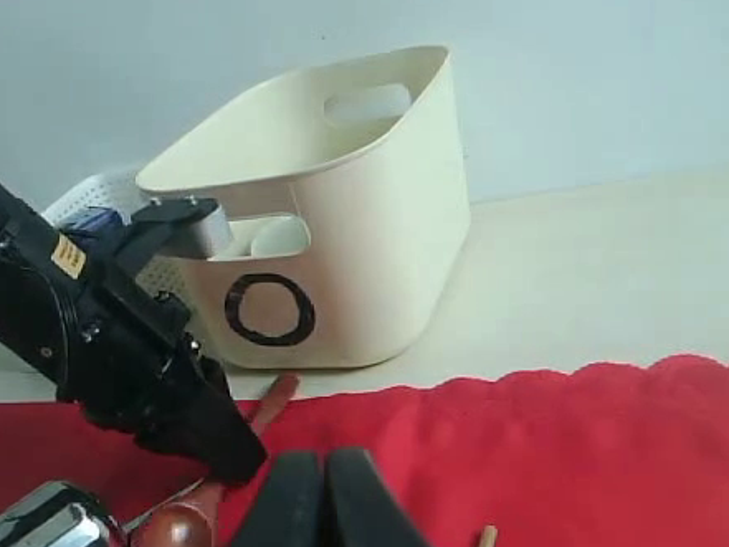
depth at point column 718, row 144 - 68.1 cm
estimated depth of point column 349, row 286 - 50.8 cm
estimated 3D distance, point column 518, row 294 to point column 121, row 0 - 43.3 cm
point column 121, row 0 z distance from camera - 71.5 cm
